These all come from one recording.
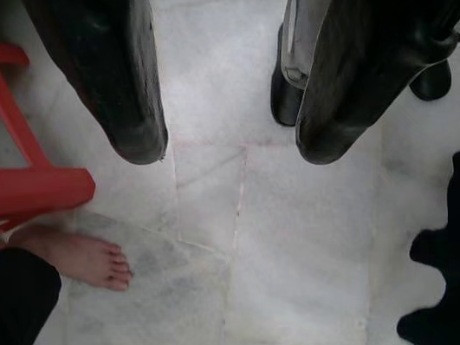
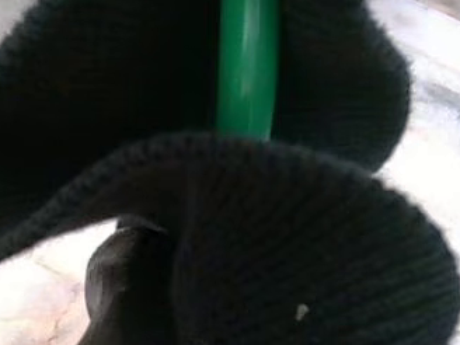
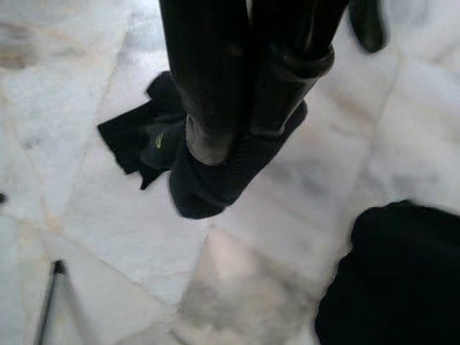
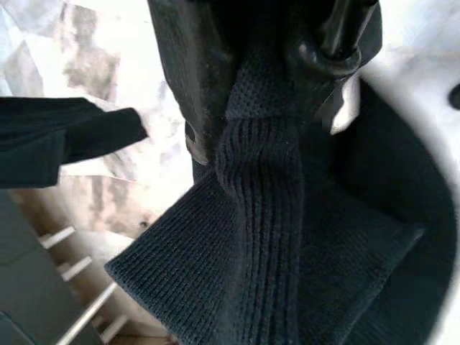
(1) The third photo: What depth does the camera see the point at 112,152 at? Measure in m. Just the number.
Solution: 0.632
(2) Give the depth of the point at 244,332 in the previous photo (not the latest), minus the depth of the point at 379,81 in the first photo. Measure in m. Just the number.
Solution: 0.617
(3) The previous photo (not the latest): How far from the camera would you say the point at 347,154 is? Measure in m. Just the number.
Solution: 0.653
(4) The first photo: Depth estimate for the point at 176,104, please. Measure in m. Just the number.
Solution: 0.650
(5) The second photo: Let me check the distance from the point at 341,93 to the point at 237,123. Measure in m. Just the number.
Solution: 0.014
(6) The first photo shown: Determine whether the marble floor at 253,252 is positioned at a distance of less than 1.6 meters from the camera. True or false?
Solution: true
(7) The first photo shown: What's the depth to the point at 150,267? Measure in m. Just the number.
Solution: 0.676
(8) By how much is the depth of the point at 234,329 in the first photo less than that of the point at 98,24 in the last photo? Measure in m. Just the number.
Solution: 0.323
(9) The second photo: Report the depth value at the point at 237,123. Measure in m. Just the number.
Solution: 0.068
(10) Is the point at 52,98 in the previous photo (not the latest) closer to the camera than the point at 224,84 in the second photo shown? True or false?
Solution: false
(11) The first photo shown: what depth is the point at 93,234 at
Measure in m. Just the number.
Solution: 0.682
